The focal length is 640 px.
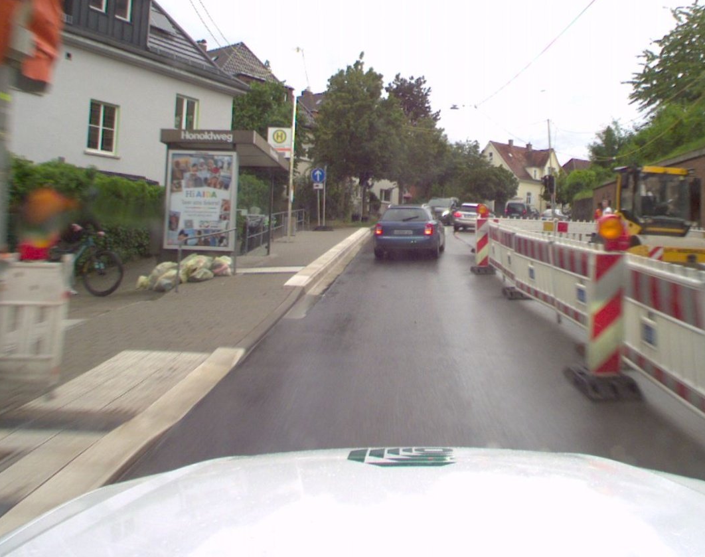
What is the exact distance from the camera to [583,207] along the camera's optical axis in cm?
3401

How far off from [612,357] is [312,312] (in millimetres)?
4740

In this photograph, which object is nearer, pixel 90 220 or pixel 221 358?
pixel 221 358

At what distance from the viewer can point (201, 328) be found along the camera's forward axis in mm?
7767

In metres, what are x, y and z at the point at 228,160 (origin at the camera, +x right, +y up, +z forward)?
(-2.37, 2.25, 12.30)

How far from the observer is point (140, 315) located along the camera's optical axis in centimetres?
874

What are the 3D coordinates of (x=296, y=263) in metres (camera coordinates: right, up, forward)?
(-1.16, 0.36, 13.83)

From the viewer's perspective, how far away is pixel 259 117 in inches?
1273

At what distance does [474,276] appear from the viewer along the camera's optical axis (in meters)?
13.1

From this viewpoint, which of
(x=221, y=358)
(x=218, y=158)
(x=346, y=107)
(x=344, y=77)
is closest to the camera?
(x=221, y=358)

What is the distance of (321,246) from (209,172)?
6.45 metres

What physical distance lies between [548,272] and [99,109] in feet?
52.7

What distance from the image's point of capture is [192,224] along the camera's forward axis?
1238cm

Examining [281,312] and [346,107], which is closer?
[281,312]

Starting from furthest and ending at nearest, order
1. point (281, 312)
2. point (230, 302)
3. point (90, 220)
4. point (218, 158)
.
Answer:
point (218, 158)
point (90, 220)
point (230, 302)
point (281, 312)

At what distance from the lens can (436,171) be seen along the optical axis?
171 feet

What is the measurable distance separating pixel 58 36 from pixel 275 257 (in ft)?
33.8

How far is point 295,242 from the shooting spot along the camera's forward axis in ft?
64.0

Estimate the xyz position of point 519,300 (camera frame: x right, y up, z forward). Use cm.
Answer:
(259, -31, 988)

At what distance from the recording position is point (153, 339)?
7237 mm

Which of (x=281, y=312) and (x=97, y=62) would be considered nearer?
(x=281, y=312)

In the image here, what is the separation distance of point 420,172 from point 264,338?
142 ft

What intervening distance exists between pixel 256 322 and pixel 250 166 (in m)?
8.90
